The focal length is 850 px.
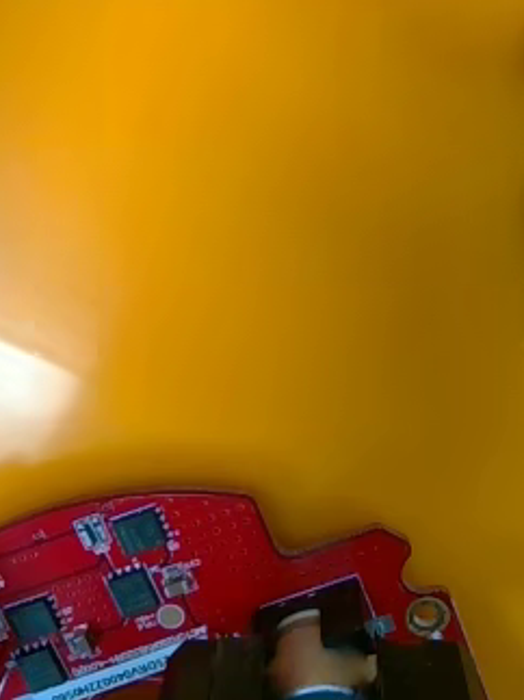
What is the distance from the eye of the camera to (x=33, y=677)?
4.68 inches

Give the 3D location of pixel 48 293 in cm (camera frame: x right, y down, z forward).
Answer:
(-2.6, -0.7, 10.5)

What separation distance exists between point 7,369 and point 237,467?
0.104ft

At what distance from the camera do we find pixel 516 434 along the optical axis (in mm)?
108

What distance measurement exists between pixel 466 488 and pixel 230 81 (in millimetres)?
60

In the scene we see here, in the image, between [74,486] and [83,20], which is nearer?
[83,20]

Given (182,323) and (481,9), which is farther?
(182,323)

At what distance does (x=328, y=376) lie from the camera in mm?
106

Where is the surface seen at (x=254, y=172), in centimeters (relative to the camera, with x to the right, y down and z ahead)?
(-0.1, -2.0, 9.5)

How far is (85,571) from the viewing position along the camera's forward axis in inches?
4.46

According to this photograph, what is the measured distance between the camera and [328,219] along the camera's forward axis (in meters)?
0.097

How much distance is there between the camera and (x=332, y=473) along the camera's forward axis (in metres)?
0.113

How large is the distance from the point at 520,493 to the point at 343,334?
1.29 inches

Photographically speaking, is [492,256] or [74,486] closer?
[492,256]

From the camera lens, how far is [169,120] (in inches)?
3.67

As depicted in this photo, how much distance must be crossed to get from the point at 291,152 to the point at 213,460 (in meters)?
0.042

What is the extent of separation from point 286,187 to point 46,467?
50 millimetres

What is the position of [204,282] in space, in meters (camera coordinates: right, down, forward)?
(-0.007, -0.008, 0.102)

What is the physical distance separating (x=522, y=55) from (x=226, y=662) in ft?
0.248

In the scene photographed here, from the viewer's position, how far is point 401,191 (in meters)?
0.094

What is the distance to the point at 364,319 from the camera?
0.335 feet
